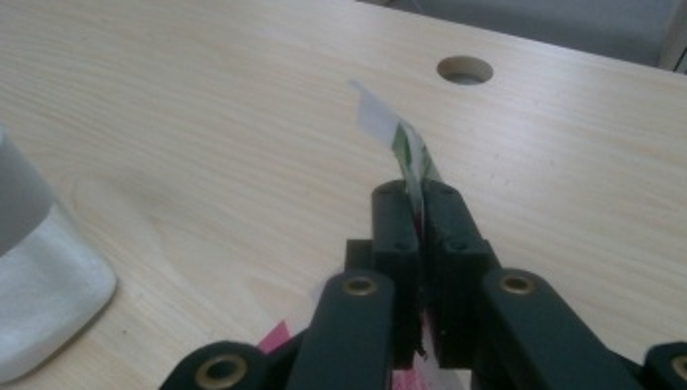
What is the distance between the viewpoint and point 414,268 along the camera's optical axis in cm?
7.7

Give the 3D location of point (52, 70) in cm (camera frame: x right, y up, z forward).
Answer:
(-26.9, 11.6, 41.2)

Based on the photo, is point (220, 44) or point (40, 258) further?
point (220, 44)

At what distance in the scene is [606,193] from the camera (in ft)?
0.884

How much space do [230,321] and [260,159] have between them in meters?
0.124

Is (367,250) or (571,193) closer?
(367,250)

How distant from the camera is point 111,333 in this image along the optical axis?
22.6 centimetres

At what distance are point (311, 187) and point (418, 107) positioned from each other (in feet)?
0.386

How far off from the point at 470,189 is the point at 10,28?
50.7cm

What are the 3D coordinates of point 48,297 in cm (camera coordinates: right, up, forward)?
(-13.9, -4.9, 21.2)

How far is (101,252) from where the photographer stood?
262mm

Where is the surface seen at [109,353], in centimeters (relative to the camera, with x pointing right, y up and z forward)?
(-11.4, -7.7, 21.9)

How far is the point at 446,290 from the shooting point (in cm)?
7.5

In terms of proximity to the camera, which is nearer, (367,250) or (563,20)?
(367,250)

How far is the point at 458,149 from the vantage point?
0.307 metres

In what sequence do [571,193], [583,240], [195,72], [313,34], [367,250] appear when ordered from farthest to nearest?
[313,34]
[195,72]
[571,193]
[583,240]
[367,250]

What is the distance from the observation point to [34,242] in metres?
0.205

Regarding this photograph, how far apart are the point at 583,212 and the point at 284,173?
0.645 feet

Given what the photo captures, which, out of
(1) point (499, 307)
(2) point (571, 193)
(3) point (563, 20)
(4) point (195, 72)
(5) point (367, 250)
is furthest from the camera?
(3) point (563, 20)

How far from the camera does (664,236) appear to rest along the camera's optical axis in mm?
243

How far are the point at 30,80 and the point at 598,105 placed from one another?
0.493 meters

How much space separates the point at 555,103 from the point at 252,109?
0.247m

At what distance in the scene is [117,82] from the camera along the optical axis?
0.395 metres
